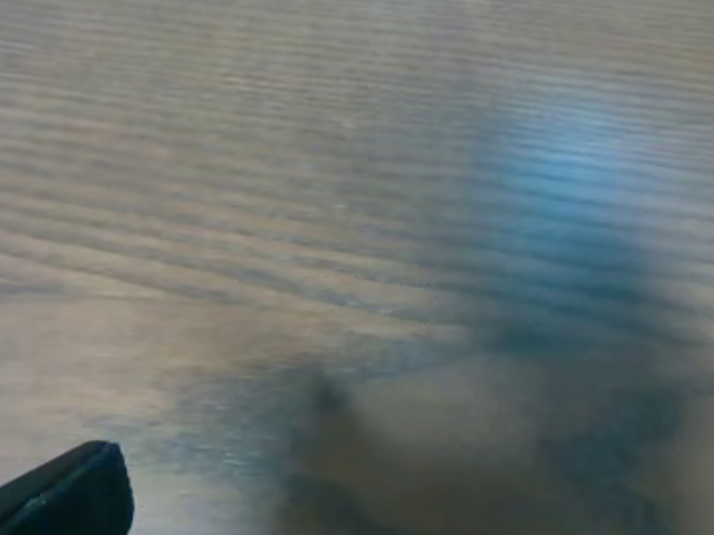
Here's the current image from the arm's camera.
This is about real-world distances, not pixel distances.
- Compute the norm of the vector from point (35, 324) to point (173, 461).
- Looks like 6.0 cm.
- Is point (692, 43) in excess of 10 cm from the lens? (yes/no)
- Yes
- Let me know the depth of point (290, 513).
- About 17.0 cm from the camera.
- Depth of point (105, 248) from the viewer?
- About 20.8 cm.
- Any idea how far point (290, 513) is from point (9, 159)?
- ~14.9 cm
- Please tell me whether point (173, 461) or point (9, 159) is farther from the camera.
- Point (9, 159), by depth.
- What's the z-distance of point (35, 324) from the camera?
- About 19.9 cm from the camera.
